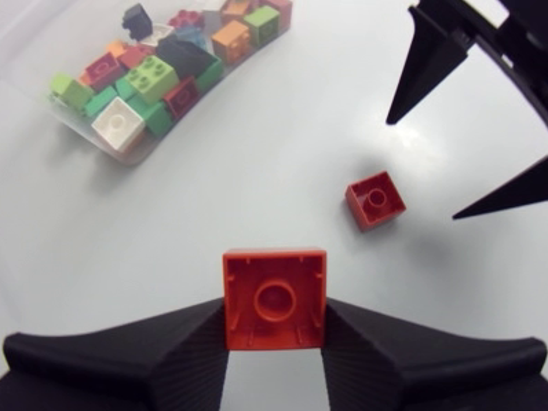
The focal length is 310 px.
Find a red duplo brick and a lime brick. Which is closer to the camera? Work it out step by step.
Red duplo brick: pixel (274, 278), depth: about 9.6 cm
Lime brick: pixel (152, 77), depth: about 20.3 cm
Compare the depths: 9.6 < 20.3
Answer: red duplo brick
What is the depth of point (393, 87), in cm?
25.8
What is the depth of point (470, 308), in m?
0.200
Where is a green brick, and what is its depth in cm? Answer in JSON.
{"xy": [262, 19], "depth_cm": 24.1}
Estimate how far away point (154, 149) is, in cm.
25.3
